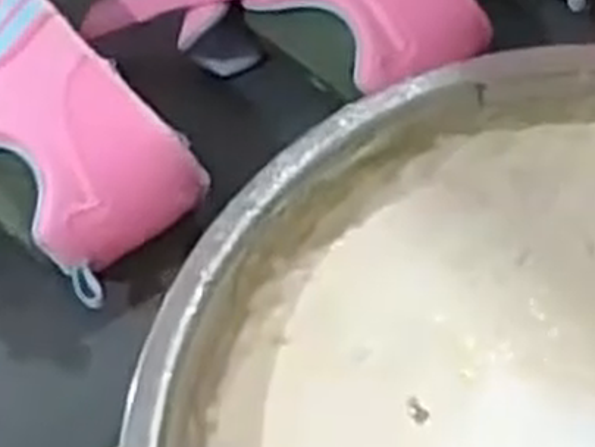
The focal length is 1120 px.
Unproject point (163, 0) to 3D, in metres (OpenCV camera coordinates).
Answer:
(-0.078, -0.132, 0.670)

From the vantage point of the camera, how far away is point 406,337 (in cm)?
44.9

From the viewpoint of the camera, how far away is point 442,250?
46.9cm

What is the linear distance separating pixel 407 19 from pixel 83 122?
0.180 m

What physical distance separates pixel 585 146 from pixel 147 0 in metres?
0.301

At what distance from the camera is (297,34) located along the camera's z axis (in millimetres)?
638

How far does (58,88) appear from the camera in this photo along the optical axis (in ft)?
1.879

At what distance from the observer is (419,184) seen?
489 millimetres

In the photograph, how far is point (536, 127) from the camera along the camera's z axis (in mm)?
492

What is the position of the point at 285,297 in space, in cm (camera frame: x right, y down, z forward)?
(-0.4, 3.0, 46.7)

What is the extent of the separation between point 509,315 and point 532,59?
0.112 m

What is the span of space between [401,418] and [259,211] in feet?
0.317

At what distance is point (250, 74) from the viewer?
68.0 cm

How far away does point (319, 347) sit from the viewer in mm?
452

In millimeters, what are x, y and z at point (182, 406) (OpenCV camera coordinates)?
(-39, 64, 415)

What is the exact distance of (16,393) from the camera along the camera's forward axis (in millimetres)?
573
